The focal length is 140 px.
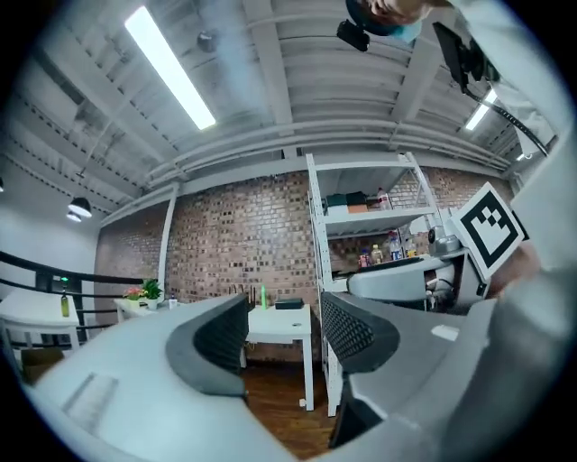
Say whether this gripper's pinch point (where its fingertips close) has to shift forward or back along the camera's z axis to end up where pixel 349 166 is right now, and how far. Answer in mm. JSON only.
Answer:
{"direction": "forward", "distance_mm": 812}

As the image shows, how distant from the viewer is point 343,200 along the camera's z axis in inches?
34.95

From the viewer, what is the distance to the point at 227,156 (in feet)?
5.264

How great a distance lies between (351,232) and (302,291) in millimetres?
782

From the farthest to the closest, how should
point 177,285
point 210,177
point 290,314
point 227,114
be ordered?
point 210,177 → point 177,285 → point 227,114 → point 290,314

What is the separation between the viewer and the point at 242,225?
161.4cm

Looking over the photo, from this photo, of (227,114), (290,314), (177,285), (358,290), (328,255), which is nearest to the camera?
(358,290)

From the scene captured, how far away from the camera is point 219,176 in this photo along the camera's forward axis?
1880 millimetres

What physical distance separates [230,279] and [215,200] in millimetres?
1100

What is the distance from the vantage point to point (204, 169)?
2007 mm

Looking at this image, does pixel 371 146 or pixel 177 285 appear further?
pixel 371 146

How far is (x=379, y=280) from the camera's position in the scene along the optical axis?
10.2 centimetres

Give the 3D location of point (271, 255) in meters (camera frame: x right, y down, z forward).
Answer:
(-0.189, 0.290, 1.466)

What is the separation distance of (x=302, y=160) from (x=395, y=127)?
4.211 feet

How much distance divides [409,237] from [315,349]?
1.624 m

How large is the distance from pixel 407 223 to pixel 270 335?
148.0cm

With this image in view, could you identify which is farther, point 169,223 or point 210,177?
point 210,177

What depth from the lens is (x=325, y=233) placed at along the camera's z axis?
81.8 cm

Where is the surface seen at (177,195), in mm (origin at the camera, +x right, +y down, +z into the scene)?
(-1936, -590, 1933)

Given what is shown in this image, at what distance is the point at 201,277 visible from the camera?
4.920ft

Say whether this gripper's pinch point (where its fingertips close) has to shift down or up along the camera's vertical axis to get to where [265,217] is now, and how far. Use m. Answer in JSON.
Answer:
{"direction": "up", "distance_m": 0.190}

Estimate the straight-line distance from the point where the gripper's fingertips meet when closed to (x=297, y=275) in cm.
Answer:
133.6

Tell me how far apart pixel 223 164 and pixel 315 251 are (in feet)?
6.330

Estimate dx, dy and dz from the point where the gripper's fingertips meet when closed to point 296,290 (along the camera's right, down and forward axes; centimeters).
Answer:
(6.5, 57.4, 122.3)

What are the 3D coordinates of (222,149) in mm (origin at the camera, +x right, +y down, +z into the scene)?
(-1034, -1241, 1808)

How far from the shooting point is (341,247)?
138.6 centimetres

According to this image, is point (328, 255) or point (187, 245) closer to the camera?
point (328, 255)
